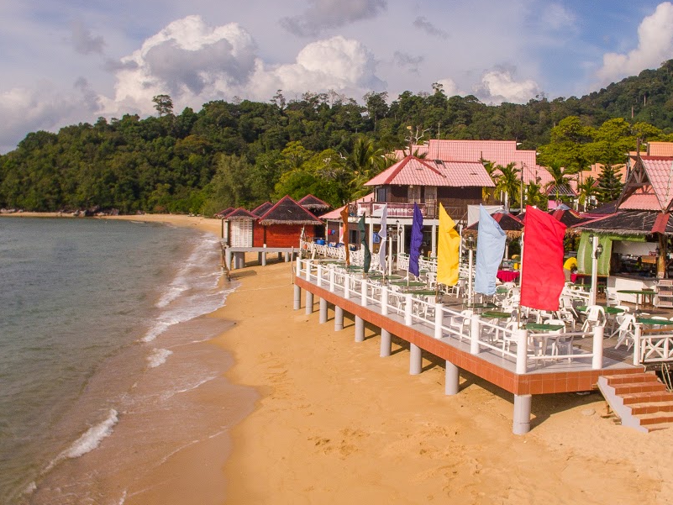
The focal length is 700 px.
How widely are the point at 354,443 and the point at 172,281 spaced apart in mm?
34135

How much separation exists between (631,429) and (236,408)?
9075 millimetres

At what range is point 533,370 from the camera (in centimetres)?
1198

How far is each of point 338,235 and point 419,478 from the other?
31.6 metres

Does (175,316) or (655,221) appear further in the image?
(175,316)

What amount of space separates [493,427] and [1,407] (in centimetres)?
1218

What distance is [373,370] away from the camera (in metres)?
18.1

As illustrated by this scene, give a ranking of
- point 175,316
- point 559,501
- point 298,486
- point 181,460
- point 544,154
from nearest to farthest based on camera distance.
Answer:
point 559,501 → point 298,486 → point 181,460 → point 175,316 → point 544,154

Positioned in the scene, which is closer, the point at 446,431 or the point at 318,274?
the point at 446,431

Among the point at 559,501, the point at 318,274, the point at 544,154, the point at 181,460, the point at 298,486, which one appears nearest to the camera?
the point at 559,501

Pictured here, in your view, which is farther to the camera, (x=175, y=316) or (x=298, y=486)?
(x=175, y=316)

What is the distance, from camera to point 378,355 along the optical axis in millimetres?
19604

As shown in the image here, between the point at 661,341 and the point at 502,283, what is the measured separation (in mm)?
5644

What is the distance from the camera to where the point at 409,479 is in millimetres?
11274

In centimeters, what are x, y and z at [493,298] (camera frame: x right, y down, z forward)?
(411, 122, 1812)

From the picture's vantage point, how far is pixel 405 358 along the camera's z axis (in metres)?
18.9

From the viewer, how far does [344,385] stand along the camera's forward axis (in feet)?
56.5

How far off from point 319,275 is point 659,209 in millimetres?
12460

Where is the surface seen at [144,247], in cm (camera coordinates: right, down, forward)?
(-1805, -69, 7306)

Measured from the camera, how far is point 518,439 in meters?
11.8

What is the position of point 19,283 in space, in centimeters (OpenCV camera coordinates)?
(-1748, 158, 4428)

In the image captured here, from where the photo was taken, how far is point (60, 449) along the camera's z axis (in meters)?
15.5

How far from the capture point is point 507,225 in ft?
81.3
